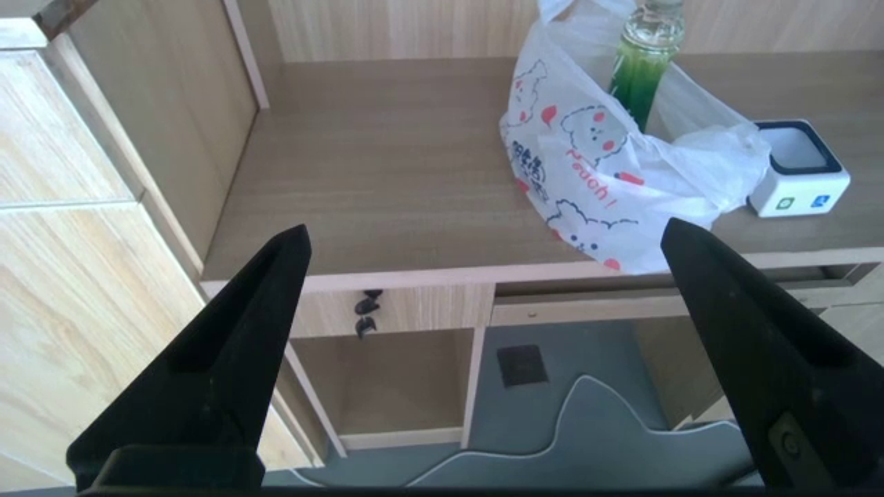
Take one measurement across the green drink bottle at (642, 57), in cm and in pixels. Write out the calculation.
Real size: about 5.6 cm
Edges: (619, 48), (666, 67)
Apparent size = sqrt((666 - 619)^2 + (67 - 48)^2) = 51 px
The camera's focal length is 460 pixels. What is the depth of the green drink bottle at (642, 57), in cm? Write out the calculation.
Depth = focal length * real size / apparent size = 460 * 5.6 / 51 = 50.5 cm
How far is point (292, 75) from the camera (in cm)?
69.9
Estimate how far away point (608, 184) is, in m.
0.43
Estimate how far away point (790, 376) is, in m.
0.08
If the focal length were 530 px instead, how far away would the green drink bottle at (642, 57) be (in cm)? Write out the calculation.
Depth = focal length * real size / apparent size = 530 * 5.6 / 51 = 58.2 cm
